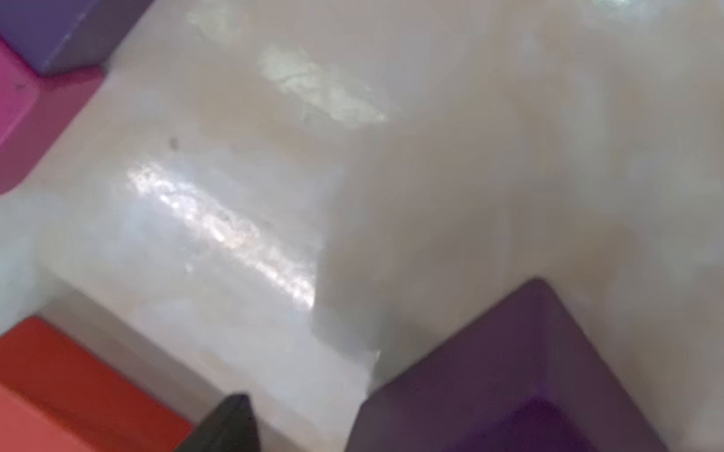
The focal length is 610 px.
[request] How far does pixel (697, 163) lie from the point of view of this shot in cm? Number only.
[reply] 9.4
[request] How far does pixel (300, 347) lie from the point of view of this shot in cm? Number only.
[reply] 12.6
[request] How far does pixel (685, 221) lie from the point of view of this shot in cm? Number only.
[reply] 9.8
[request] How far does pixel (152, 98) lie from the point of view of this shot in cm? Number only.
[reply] 11.5
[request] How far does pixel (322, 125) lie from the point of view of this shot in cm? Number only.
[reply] 10.9
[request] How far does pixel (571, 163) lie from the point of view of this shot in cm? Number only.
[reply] 10.0
